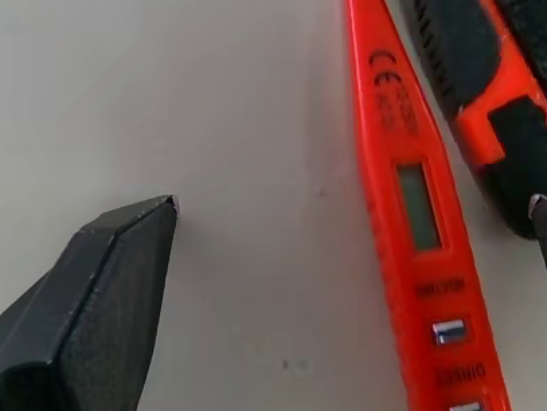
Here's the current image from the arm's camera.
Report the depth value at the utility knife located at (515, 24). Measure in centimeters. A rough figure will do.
~10 centimeters
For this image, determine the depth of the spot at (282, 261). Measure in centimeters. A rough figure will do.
~11 centimeters
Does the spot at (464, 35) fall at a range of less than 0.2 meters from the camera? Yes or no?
Yes
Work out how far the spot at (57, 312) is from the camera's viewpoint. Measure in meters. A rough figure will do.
~0.07 meters
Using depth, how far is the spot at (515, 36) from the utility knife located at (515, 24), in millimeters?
~2 millimeters
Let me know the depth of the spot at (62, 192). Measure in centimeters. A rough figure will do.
~10 centimeters
